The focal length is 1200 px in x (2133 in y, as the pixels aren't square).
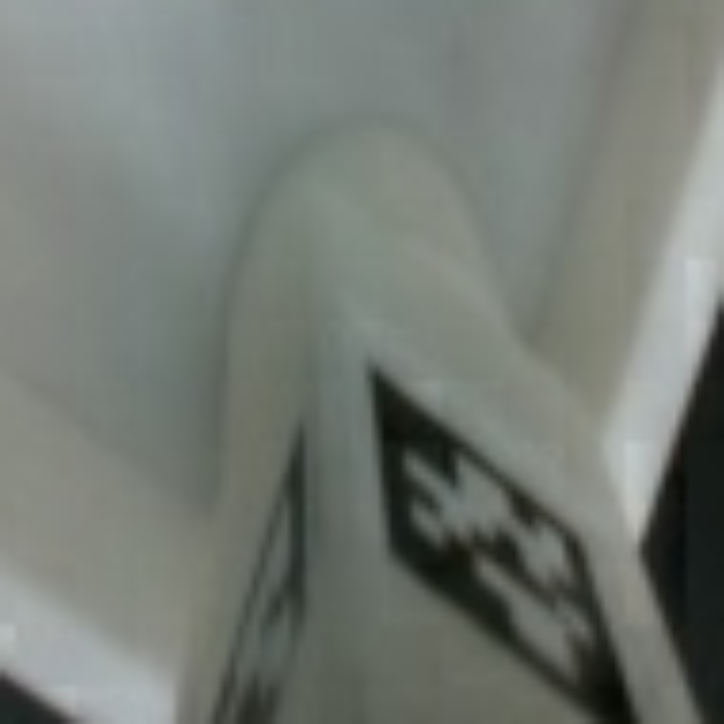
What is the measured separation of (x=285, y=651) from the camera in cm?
8.0

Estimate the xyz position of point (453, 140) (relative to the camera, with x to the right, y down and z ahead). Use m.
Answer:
(0.011, -0.015, 0.143)

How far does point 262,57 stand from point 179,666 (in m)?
0.041

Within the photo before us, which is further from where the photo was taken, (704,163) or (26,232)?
(26,232)

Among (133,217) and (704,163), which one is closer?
(704,163)

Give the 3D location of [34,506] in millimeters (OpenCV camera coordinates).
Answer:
(-36, 9, 131)

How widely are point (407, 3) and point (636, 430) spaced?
0.039m

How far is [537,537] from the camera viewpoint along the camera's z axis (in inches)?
3.72

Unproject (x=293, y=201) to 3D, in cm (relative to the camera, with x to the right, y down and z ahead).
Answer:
(-0.8, -1.0, 13.9)

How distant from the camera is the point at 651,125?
13.2 centimetres

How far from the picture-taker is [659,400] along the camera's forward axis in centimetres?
12.4

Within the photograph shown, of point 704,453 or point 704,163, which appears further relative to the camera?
point 704,453

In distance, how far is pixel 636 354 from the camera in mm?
123

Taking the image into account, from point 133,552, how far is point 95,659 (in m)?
0.013

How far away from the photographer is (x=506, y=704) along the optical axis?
0.073 m

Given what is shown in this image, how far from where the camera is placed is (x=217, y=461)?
5.86 inches

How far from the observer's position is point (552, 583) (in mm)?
91

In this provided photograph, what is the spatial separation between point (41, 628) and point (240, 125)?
0.132 feet

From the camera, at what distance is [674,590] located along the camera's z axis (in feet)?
0.527

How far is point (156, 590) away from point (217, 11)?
0.038 m
